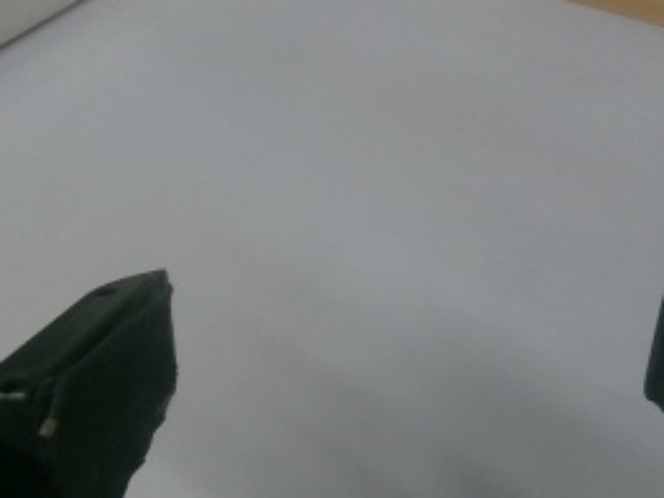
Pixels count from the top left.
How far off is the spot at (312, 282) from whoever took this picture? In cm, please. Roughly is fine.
25 centimetres or so.
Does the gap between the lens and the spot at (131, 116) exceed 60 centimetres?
no
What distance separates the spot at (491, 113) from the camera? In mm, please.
I'd say 305 millimetres.
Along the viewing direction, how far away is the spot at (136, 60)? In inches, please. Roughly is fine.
Somewhere near 14 inches.
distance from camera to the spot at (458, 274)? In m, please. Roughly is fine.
0.24 metres from the camera.
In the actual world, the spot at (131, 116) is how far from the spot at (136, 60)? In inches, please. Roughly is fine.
They're about 2 inches apart.
